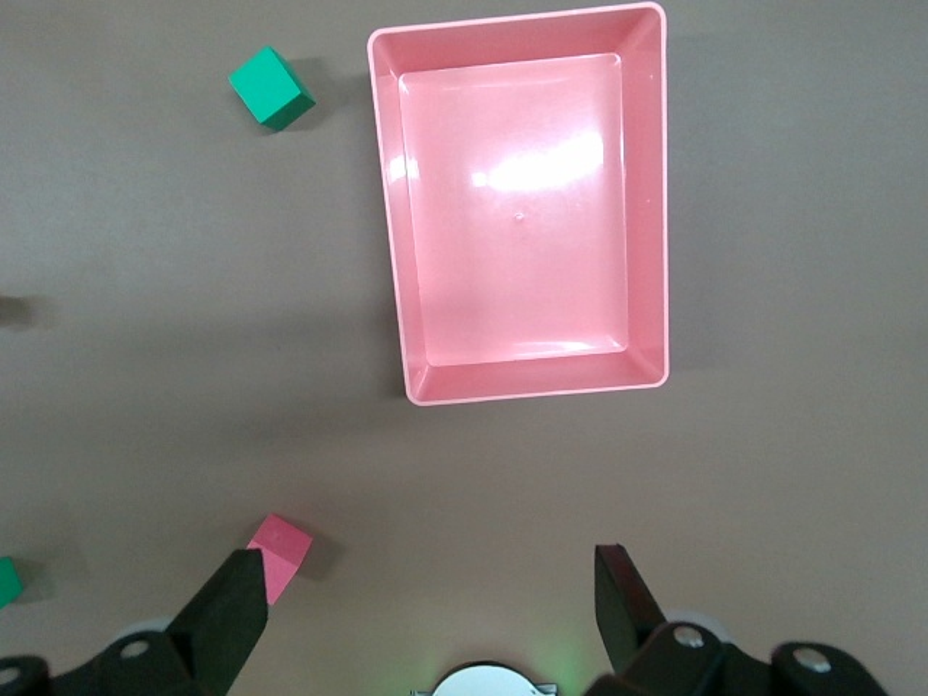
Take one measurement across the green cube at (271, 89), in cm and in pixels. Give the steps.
Actual span ≈ 5.3 cm
Edge pixels: (248, 108), (293, 72)
Span in pixels = sqrt((293 - 248)^2 + (108 - 72)^2) = 58 px
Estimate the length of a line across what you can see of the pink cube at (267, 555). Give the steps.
Actual span ≈ 6.0 cm
Edge pixels: (249, 543), (295, 573)
Span in pixels = sqrt((295 - 249)^2 + (573 - 543)^2) = 55 px
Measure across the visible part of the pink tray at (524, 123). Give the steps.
Actual span ≈ 24.2 cm
Edge pixels: (389, 220), (665, 193)
Span in pixels = sqrt((665 - 389)^2 + (220 - 193)^2) = 277 px
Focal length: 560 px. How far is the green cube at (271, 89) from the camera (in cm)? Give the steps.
Distance = focal length * actual span / span in pixels = 560 * 5.3 / 58 = 51.2 cm
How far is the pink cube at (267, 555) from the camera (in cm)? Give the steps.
Distance = focal length * actual span / span in pixels = 560 * 6.0 / 55 = 61.1 cm
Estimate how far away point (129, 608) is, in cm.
69.5
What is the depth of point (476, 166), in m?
0.560
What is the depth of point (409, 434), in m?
0.629
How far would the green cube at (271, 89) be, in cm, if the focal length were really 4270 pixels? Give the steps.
Distance = focal length * actual span / span in pixels = 4270 * 5.3 / 58 = 390.2 cm
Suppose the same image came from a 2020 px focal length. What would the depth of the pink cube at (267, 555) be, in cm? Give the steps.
Distance = focal length * actual span / span in pixels = 2020 * 6.0 / 55 = 220.4 cm
